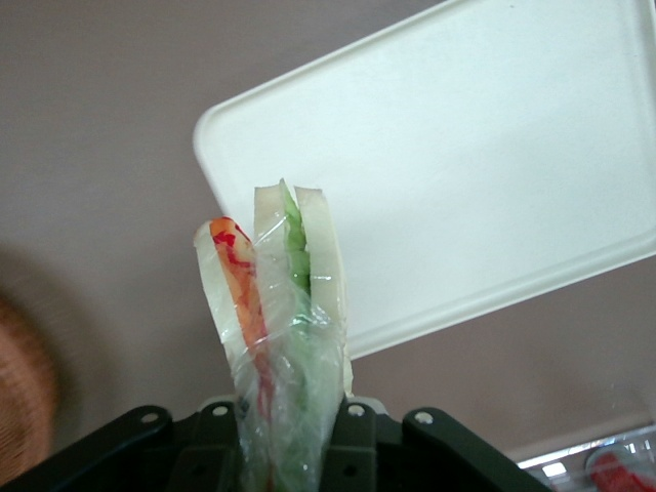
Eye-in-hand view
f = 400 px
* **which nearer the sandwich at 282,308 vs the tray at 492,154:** The sandwich.
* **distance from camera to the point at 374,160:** 347 mm.
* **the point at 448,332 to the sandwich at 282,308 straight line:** 300 mm.
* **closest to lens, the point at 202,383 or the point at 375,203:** The point at 375,203.
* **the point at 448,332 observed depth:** 392 mm.
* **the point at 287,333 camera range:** 125 mm.
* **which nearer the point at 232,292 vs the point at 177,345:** The point at 232,292.
